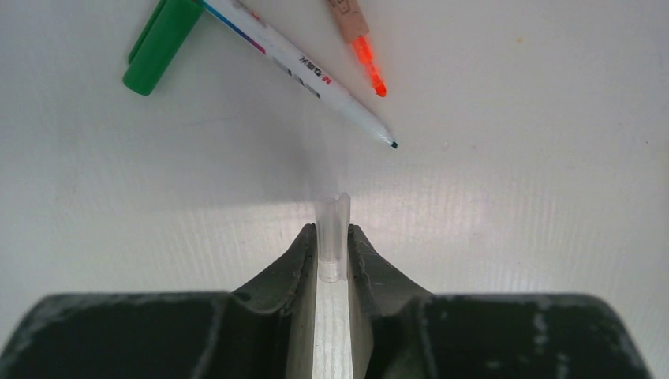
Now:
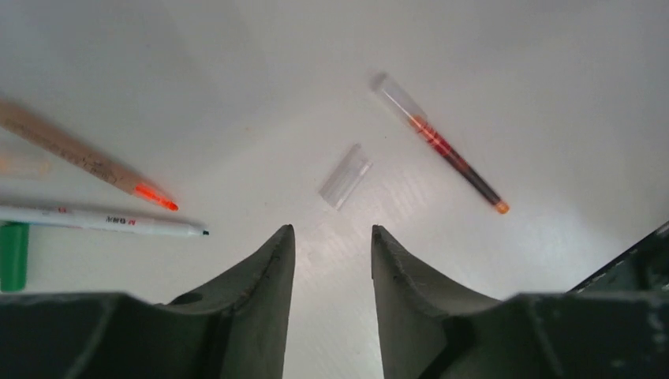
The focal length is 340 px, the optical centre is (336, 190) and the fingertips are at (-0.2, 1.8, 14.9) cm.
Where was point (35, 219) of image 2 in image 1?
[219, 4]
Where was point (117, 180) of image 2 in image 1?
[349, 13]
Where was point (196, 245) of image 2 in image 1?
[377, 155]
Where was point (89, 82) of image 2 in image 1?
out of view
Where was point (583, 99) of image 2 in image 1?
out of view
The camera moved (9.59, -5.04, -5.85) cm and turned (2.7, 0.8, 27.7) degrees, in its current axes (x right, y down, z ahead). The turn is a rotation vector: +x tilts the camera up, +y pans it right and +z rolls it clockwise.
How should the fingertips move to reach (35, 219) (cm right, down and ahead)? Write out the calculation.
Same point in image 1: (219, 4)
Lens distortion: small
Without the rotation = (219, 4) rotated by (-2.7, -0.8, -27.7) degrees = (148, 98)
Parallax in y = 98 - 219 = -121 px
Pixels from centre = 98 - 190 = -92 px
Depth = (focal length × move down - pixels from centre × move ahead) / parallax = (340 × (-5.04) - (-92) × (-5.85)) / (-121) = (-1713.6 - 538.2) / (-121) = -2251.8 / (-121) = 18.6 cm
Right of the camera ≈ -16.7 cm
Down from the camera ≈ 1.6 cm
Offset = (right, down, depth) - fingertips = (-16.7, 1.6, 18.6) - (-0.2, 1.8, 14.9) = (-16.5, -0.2, 3.7) cm
Would closing now pinch that exact spot? no
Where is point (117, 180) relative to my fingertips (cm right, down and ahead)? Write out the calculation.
Same point in image 1: (349, 13)
Lens distortion: small
Without the rotation = (349, 13) rotated by (-2.7, -0.8, -27.7) degrees = (266, 47)
Parallax in x = 266 - 117 = 149 px
Pixels from centre = 266 - 336 = -70 px
Depth = (focal length × move right - pixels from centre × move ahead) / parallax = (340 × 9.59 - (-70) × (-5.85)) / 149 = (3260.6 - 409.5) / 149 = 2851.1 / 149 = 19.1 cm
Right of the camera = (x - centre x) × depth / focal length = (117 - 336) × 19.1 / 340 = -12.3 cm
Down from the camera = (y - centre y) × depth / focal length = (180 - 190) × 19.1 / 340 = -0.6 cm
Offset = (right, down, depth) - fingertips = (-12.3, -0.6, 19.1) - (-0.2, 1.8, 14.9) = (-12.1, -2.4, 4.2) cm
Would closing now pinch that exact spot? no
